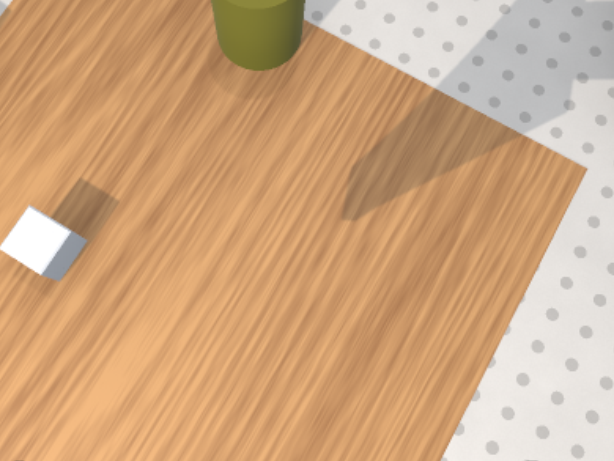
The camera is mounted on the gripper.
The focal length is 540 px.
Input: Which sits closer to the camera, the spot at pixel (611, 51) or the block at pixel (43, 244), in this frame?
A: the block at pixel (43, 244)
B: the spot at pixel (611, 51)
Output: A
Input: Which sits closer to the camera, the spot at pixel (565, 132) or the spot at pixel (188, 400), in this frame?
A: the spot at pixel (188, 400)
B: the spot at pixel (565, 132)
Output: A
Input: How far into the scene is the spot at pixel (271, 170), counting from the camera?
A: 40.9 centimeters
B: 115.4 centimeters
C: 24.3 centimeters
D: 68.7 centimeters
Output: C
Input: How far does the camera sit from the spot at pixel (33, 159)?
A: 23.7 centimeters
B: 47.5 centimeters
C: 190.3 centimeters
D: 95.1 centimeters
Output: A
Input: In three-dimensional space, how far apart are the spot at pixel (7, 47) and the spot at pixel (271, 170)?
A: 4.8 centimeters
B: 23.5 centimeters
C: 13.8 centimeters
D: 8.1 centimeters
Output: C
